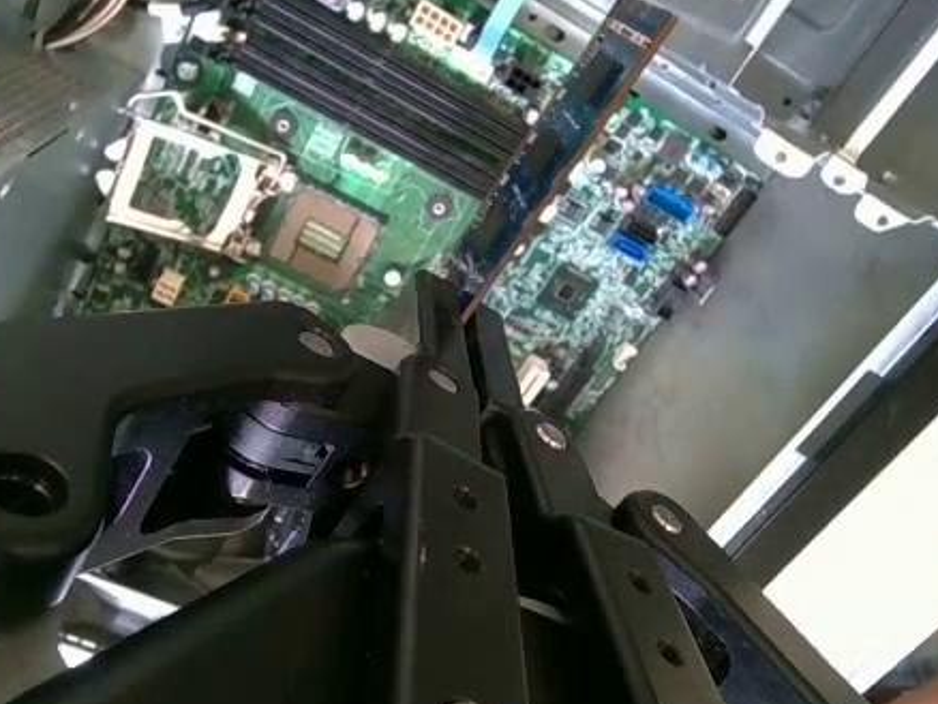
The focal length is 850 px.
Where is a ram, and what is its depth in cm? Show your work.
Pixel: (579, 127)
Opposite edges: (463, 280), (650, 6)
Size in pixels = √((650 - 463)² + (280 - 6)²) = 332 px
True size ≈ 5.6 cm
Distance from the camera = focal length × true size / size in pixels = 850 × 5.6 / 332 = 14.3 cm
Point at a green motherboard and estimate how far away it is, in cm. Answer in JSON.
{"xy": [377, 210], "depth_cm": 37.3}
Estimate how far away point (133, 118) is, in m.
0.33
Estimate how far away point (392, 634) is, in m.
0.07
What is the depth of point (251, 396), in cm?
10.3
